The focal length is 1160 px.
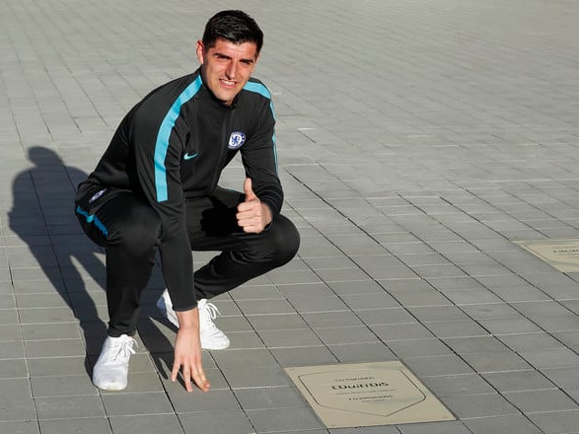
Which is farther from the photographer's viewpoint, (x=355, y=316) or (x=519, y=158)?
(x=519, y=158)

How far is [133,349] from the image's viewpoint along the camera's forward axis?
5.10 meters

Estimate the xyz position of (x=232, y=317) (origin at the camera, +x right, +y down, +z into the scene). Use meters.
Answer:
(-0.28, 0.49, 5.72)

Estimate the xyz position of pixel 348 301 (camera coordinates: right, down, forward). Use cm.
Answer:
(31, 44, 601)

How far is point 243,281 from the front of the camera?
5359 millimetres

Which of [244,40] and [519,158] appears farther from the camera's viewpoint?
[519,158]

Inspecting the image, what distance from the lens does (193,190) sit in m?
5.21

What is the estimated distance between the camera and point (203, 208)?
528 centimetres

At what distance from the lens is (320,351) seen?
17.4ft

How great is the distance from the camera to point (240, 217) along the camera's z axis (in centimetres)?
460

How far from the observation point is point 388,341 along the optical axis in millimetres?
5458

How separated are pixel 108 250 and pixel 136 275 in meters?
0.16

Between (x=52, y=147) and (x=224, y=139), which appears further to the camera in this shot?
(x=52, y=147)

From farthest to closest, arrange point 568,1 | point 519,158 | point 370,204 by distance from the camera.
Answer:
point 568,1, point 519,158, point 370,204

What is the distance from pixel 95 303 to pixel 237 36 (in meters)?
1.81

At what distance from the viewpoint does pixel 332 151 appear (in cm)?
958

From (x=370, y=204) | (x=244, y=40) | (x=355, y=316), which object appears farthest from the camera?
(x=370, y=204)

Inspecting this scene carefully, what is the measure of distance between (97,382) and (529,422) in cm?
177

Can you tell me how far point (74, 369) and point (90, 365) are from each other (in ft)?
0.25

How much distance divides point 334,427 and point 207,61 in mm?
1576

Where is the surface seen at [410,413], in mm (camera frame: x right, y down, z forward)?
(490, 795, 4673)

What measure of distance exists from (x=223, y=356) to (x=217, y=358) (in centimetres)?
4

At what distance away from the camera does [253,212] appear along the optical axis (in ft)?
15.1
